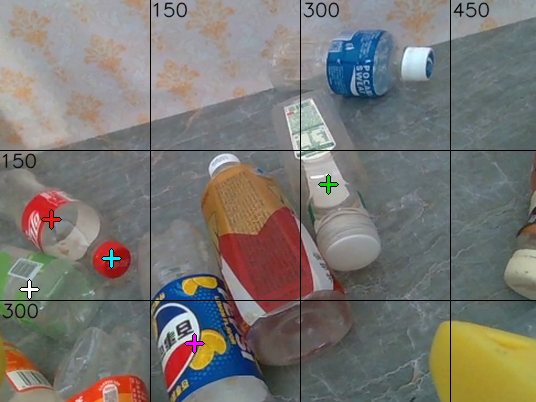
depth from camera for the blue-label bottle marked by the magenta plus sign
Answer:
Approximately 251 mm.
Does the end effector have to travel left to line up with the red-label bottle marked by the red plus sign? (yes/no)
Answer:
Yes.
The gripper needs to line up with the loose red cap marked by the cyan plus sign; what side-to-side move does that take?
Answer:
Left by 86 mm.
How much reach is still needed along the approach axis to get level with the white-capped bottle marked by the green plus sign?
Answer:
Approximately 212 mm.
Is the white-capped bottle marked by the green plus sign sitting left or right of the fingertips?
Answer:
Right.
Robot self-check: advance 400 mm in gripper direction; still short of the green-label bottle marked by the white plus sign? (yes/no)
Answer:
No.
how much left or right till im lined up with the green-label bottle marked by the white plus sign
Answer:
Left by 149 mm.
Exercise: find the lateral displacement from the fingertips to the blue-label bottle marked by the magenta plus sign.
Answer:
Left by 12 mm.
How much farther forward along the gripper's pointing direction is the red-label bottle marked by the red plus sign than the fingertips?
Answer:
Approximately 271 mm.
